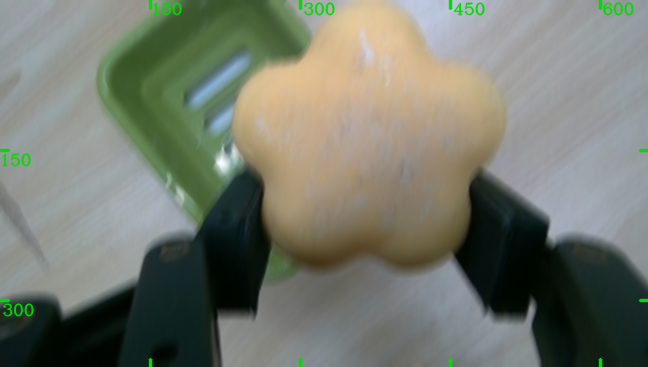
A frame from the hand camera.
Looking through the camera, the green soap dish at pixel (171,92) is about 6.9 inches away.
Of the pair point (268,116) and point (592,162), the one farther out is point (592,162).
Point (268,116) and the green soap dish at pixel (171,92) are 5.0 inches apart.
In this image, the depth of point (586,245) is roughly 2.7 inches.
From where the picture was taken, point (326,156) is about 2.8 inches away.
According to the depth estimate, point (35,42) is 7.4 inches from the camera.
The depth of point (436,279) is 7.2 inches.
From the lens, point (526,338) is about 7.1 inches away.
